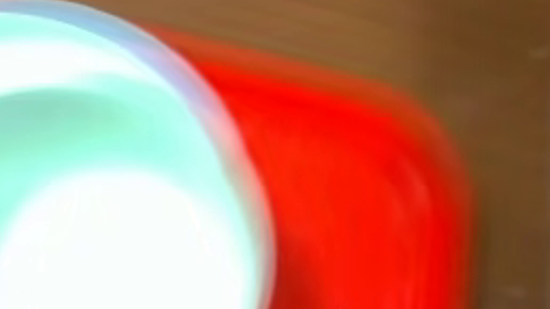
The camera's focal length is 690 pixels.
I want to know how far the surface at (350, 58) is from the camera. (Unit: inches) about 12.0 in
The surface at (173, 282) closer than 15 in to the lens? yes
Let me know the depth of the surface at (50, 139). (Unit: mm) about 257 mm
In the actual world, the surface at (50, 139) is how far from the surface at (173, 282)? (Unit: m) about 0.071 m
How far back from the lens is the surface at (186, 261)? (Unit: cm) about 25.0 cm
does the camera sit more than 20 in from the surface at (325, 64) no
